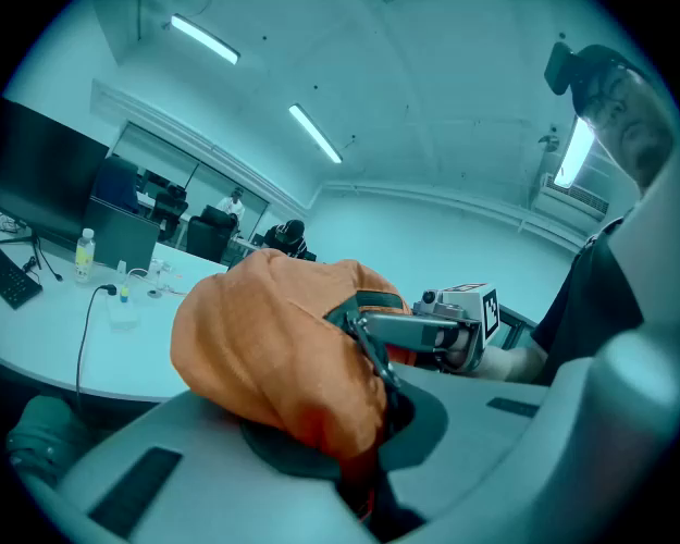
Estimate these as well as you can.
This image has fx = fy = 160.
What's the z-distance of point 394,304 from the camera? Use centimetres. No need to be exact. The camera is 15 cm from point 394,304.
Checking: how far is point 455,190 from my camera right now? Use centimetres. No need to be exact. Roughly 211 cm from the viewpoint.
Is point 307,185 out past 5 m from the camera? no
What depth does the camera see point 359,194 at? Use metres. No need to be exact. 3.13 m, roughly.
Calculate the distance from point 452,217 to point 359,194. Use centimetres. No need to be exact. I'd say 179 cm.
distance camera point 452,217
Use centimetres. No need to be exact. Estimated at 217 cm.
